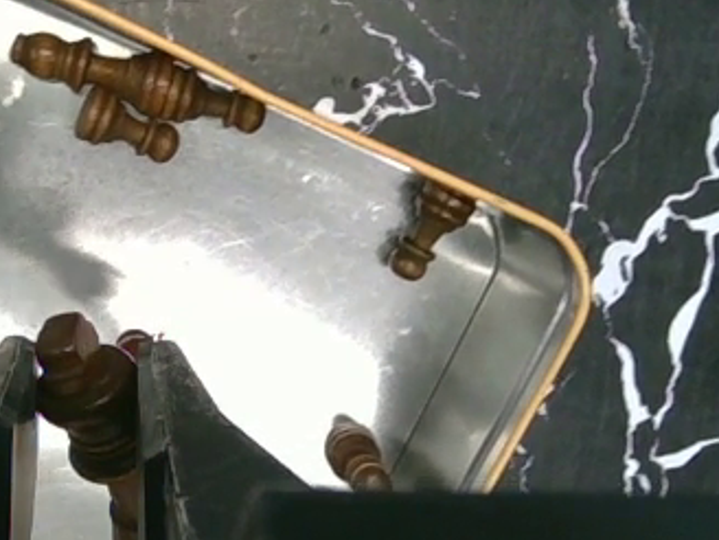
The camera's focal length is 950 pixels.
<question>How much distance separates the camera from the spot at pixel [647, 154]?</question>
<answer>303 millimeters.</answer>
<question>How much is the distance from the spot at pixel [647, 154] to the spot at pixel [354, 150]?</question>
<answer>89 millimeters.</answer>
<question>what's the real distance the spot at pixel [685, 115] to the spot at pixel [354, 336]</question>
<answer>116 millimeters.</answer>
